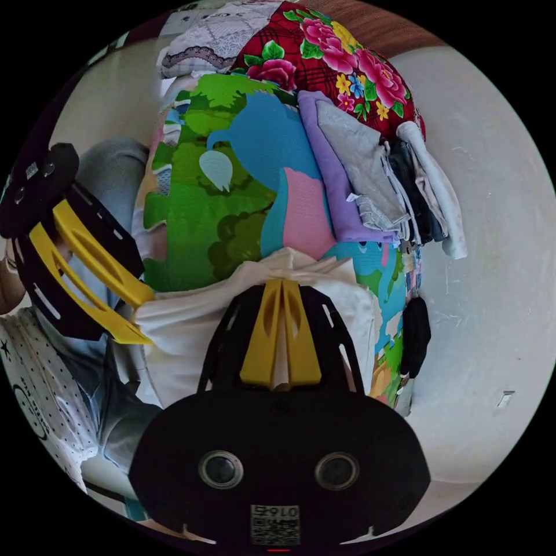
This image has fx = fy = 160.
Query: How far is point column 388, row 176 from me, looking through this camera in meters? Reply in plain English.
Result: Depth: 0.372 m.
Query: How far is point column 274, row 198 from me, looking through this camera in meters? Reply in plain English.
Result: Depth: 0.219 m.
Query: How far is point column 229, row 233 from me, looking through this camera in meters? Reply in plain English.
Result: Depth: 0.186 m.
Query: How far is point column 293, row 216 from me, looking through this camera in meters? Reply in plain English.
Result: Depth: 0.236 m.
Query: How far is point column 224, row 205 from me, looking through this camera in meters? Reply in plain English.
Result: Depth: 0.182 m.
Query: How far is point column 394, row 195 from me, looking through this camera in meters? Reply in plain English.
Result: Depth: 0.325 m.
